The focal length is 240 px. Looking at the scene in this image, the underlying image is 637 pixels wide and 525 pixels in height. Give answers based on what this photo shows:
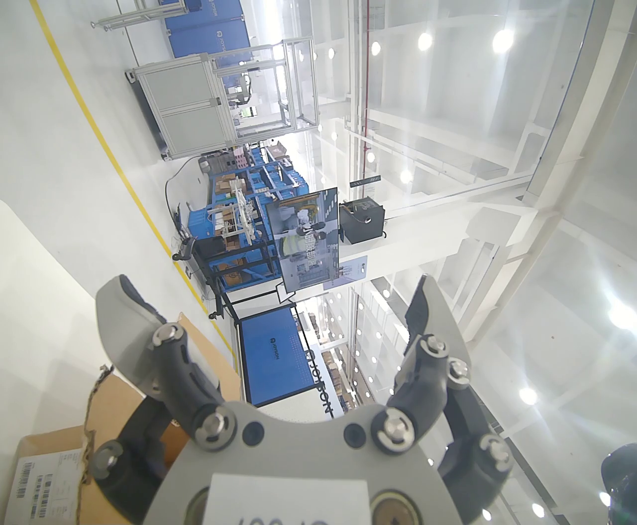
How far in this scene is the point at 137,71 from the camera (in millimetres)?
2165

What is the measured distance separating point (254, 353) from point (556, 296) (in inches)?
190.76

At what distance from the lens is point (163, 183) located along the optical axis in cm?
248.4

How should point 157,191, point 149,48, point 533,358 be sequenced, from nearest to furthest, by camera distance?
point 157,191, point 149,48, point 533,358

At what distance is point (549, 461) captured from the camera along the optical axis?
3676 mm

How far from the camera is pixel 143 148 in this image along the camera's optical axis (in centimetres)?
221.3

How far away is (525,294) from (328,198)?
14.603 feet

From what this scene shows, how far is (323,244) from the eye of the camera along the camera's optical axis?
8.602 feet

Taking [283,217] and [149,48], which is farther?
[149,48]

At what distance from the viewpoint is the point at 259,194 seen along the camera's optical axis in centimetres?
373.1

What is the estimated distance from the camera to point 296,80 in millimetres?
2596

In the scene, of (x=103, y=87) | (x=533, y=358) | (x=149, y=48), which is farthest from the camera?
(x=533, y=358)

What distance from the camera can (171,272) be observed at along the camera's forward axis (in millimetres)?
2118

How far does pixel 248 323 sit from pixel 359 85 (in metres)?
6.247

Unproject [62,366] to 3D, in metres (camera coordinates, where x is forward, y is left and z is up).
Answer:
(0.309, 0.340, -0.141)

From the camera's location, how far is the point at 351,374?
7.661m

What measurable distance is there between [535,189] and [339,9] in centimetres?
579.4

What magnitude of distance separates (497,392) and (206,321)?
5.972 metres

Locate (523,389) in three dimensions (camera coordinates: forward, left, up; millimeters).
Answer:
(4208, -4142, -2328)

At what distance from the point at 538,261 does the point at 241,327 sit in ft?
16.654

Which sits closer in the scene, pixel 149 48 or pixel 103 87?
pixel 103 87

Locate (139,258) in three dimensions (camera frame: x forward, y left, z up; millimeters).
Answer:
(1680, 1190, 54)

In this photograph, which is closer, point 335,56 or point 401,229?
point 401,229
